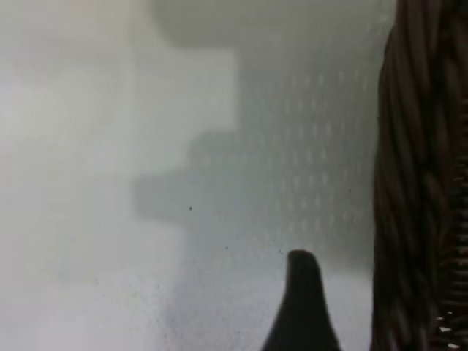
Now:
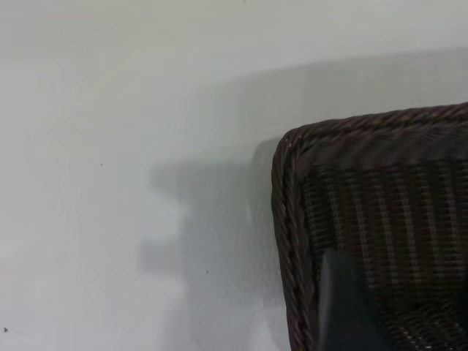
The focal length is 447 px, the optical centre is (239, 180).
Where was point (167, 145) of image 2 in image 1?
out of view
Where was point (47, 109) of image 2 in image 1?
out of view
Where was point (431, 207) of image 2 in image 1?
out of view
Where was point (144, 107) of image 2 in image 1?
out of view
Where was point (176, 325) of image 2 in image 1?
[133, 288]
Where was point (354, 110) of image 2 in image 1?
out of view
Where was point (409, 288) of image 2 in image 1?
out of view
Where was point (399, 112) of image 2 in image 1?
out of view
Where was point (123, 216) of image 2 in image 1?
[22, 79]
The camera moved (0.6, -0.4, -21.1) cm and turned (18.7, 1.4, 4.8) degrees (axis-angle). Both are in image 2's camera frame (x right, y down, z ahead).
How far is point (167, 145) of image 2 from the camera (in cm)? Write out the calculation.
Same point in image 1: out of view, so can't triangulate
Depth ≈ 40.9 cm
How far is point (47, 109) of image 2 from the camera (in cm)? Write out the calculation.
Same point in image 1: out of view, so can't triangulate
Depth ≈ 40.6 cm
